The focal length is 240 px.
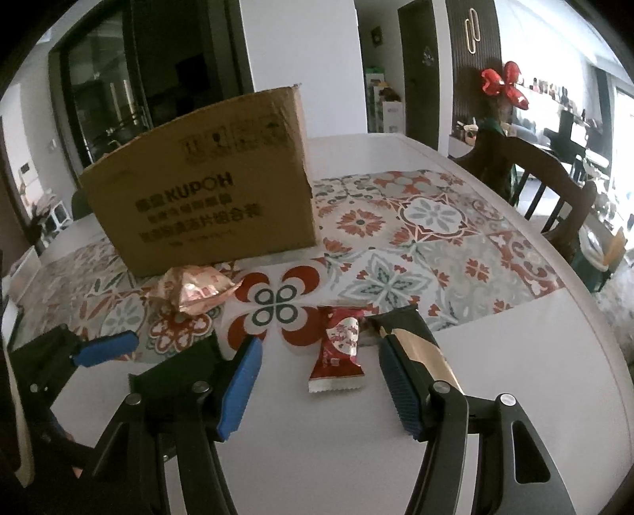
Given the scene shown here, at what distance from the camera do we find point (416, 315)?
0.511 feet

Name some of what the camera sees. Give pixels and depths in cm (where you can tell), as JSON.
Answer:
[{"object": "dark wooden chair", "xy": [542, 176]}, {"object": "patterned runner", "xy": [428, 222], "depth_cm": 25.2}, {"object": "red snack packet", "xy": [339, 351], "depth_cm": 13.7}]

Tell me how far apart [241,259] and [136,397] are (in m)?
0.190

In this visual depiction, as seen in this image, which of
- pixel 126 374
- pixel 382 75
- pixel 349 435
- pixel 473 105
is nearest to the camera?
pixel 349 435

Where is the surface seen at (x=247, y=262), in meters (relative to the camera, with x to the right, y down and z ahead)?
(-0.072, -0.011, 0.236)

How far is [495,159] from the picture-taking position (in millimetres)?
438

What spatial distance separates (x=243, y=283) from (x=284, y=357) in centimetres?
8.8

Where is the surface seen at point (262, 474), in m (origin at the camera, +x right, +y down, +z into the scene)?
(-0.033, 0.115, 0.101)

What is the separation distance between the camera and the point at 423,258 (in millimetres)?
211

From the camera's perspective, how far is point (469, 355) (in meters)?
0.138

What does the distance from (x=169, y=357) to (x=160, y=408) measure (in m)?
0.124

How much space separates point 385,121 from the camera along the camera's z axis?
2839 millimetres

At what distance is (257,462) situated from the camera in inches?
4.20

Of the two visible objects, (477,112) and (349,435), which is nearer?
(349,435)

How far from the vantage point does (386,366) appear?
0.102 m

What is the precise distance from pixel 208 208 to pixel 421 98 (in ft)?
10.524

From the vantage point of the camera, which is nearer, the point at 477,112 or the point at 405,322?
the point at 405,322

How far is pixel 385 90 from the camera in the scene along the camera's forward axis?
2736 millimetres
